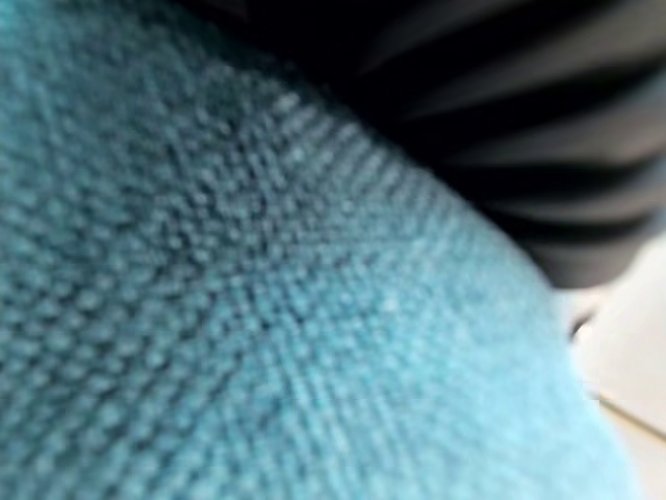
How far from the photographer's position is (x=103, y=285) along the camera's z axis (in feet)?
0.205

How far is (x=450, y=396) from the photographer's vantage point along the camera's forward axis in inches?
2.12

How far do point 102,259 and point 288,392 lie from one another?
4.5cm

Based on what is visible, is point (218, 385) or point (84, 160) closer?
point (218, 385)

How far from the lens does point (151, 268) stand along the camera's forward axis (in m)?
0.066

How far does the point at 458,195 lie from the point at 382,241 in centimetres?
1.9

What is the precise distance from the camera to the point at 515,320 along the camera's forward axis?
6.6 centimetres

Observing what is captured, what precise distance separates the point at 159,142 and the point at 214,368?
0.051 metres

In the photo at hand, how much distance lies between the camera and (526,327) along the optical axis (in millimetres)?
66

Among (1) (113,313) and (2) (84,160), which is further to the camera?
(2) (84,160)

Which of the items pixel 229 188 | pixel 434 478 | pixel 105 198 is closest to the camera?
pixel 434 478

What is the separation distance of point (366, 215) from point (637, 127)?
44 mm

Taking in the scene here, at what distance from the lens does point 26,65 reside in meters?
0.058

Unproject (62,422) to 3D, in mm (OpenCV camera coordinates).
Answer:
(-45, 25, 53)

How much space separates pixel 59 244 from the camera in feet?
0.206

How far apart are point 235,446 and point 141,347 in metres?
0.025

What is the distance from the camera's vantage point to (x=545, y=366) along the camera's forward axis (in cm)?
6.4

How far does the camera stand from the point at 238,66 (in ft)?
0.193

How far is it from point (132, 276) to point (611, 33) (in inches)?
3.37

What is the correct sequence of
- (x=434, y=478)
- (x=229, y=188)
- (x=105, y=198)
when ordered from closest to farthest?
(x=434, y=478)
(x=229, y=188)
(x=105, y=198)

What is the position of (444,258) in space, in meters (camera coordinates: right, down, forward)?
(0.021, -0.002, 0.064)

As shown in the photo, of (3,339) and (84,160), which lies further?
(84,160)

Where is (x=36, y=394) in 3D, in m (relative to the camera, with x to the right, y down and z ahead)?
(-0.051, 0.021, 0.054)
